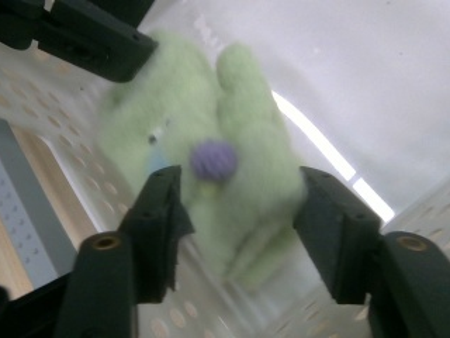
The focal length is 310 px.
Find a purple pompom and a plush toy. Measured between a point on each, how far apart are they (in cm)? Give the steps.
Purple pompom: pixel (214, 158), depth ~ 9.4 cm
Plush toy: pixel (193, 117), depth ~ 10.2 cm
Gap in the image plane ~ 1.6 cm
Depth gap = 10.2 - 9.4 = 0.8 cm
Total distance = sqrt(gap in the image plane**2 + depth gap**2) = sqrt(1.6**2 + 0.8**2) = 1.8 cm
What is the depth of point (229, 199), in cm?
9.1
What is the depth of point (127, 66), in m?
0.112
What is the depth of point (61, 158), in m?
0.147
